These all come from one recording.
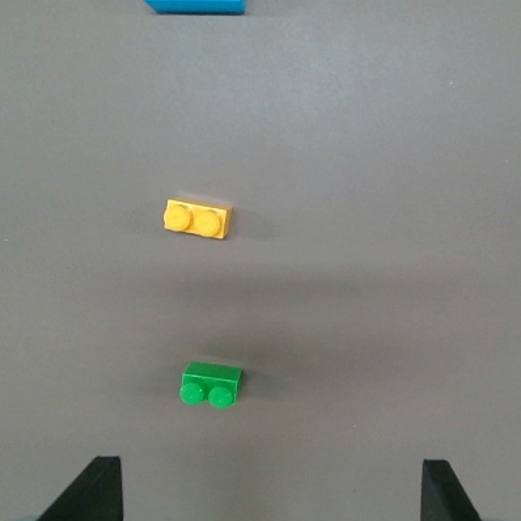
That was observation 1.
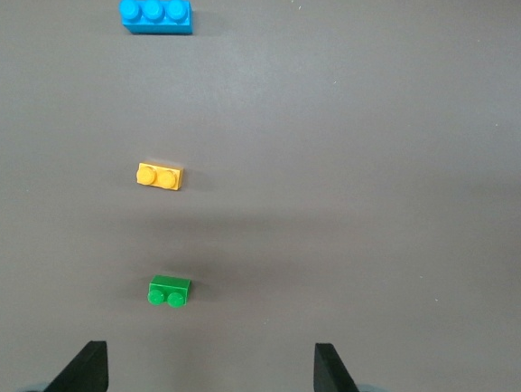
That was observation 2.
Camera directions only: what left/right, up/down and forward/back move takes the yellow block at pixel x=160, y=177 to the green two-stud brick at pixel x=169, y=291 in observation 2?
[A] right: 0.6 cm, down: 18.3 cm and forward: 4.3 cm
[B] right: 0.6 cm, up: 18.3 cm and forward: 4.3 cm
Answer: A
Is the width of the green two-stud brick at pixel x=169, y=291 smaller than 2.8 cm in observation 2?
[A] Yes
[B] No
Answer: B
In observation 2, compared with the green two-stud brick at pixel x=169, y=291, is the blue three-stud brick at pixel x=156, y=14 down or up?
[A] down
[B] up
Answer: B
